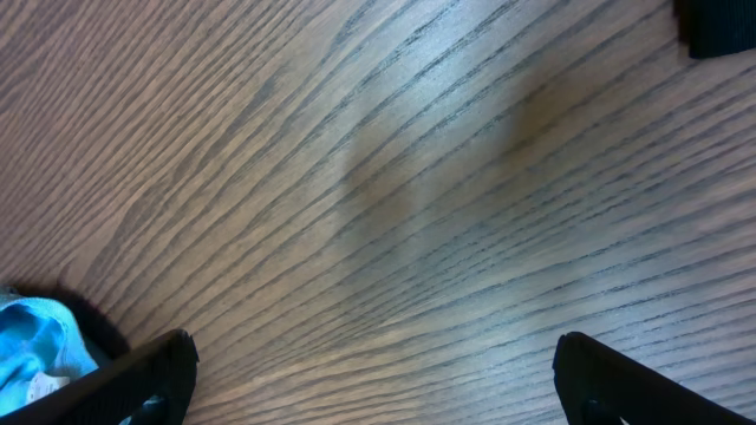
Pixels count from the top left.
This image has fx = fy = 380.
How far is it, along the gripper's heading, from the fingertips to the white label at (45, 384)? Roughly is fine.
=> roughly 10 cm
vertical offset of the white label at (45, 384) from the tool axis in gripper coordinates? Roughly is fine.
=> down: 12 cm
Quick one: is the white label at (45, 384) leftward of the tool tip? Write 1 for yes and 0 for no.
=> 1
